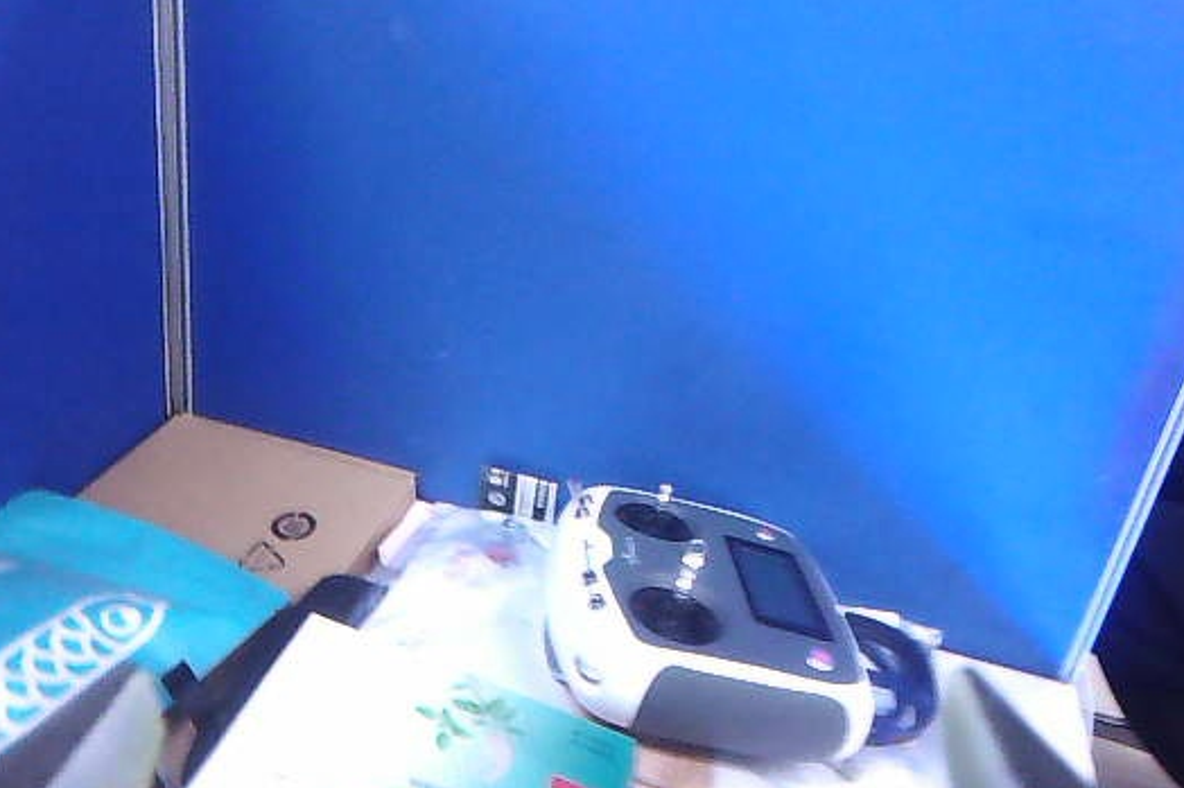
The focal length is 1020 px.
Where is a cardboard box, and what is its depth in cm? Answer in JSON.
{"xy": [240, 493], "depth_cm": 62.6}
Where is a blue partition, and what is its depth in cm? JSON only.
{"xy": [694, 177], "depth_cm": 54.7}
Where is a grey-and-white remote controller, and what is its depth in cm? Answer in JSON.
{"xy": [703, 617], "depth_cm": 49.3}
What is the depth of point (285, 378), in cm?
66.3
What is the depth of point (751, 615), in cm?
50.6
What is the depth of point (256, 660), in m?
0.448
